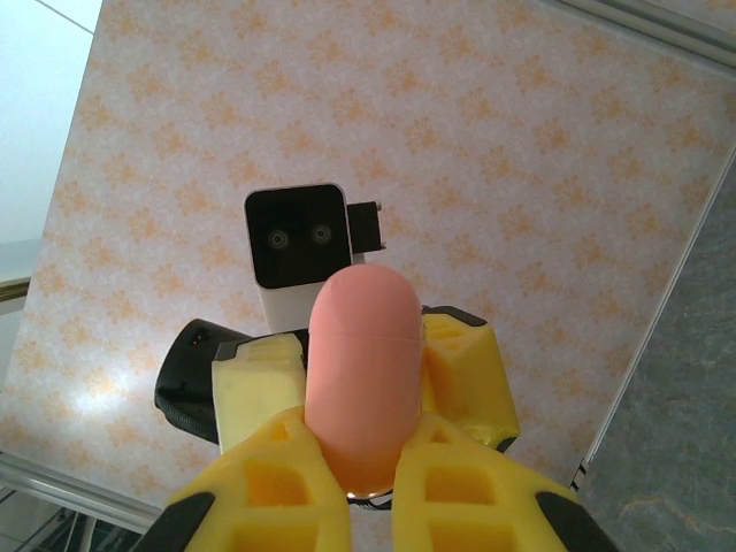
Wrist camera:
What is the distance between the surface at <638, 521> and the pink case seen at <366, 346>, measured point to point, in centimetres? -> The distance is about 62.3cm.
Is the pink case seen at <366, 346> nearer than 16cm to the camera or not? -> Yes.
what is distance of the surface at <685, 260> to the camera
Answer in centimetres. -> About 61.6cm from the camera.
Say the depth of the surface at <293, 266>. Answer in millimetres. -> Somewhere near 190mm.
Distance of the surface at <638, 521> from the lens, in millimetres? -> Somewhere near 532mm.
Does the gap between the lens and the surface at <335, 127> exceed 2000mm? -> No.
